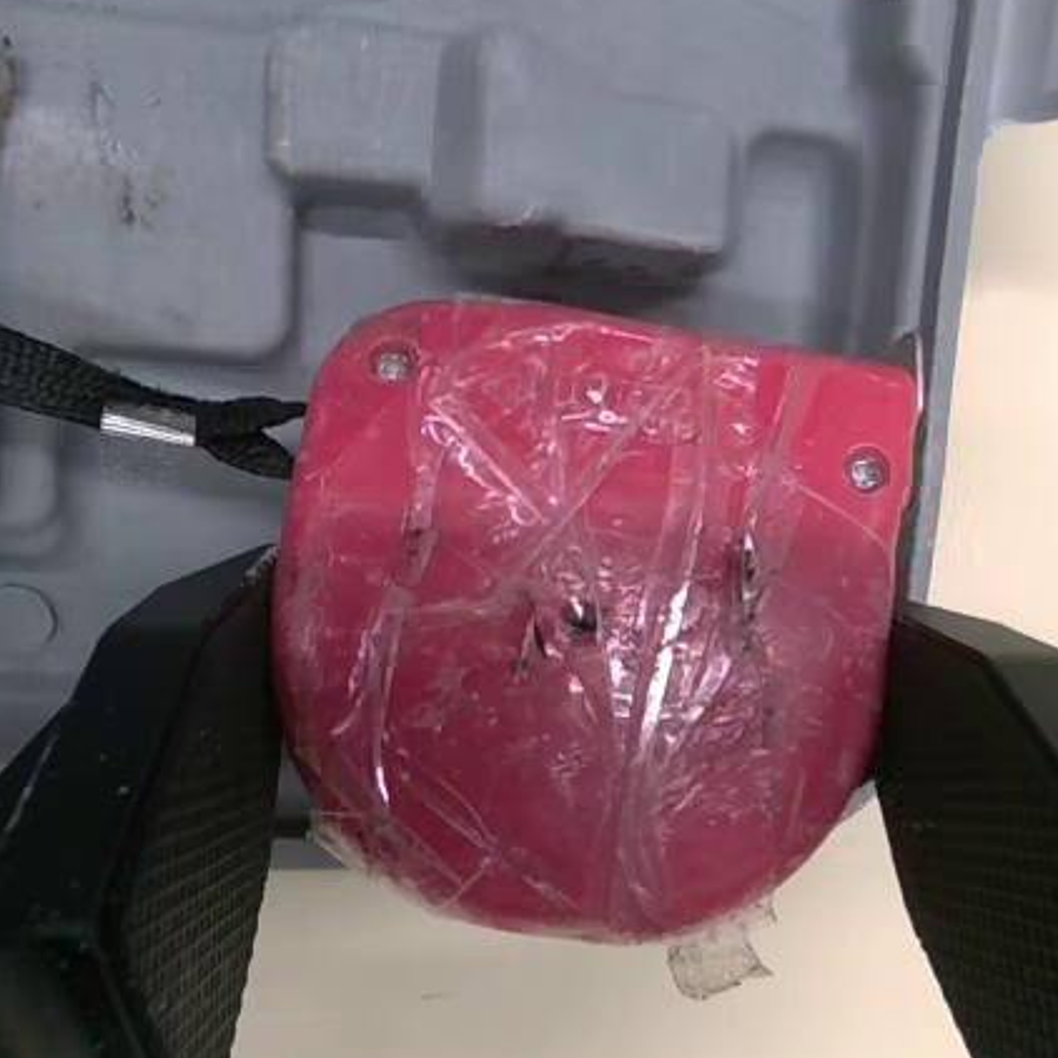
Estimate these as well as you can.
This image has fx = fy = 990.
[request] To grasp the red tape measure, what opening width is needed (cm)?
[reply] 5.5
[request] What's the range from the camera to the red tape measure (cm)?
[reply] 8.4
